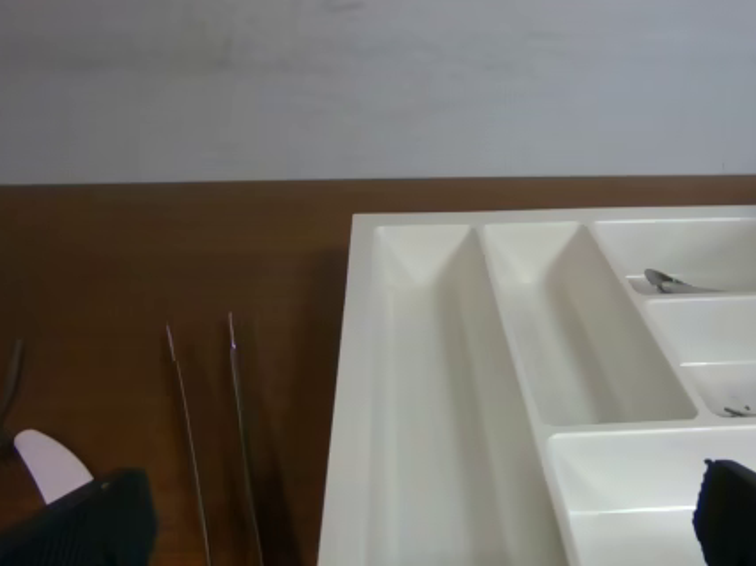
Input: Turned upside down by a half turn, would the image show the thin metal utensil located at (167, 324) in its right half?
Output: Yes.
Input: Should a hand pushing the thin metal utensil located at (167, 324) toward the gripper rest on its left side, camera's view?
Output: Yes.
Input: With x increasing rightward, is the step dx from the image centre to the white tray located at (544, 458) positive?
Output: Yes.
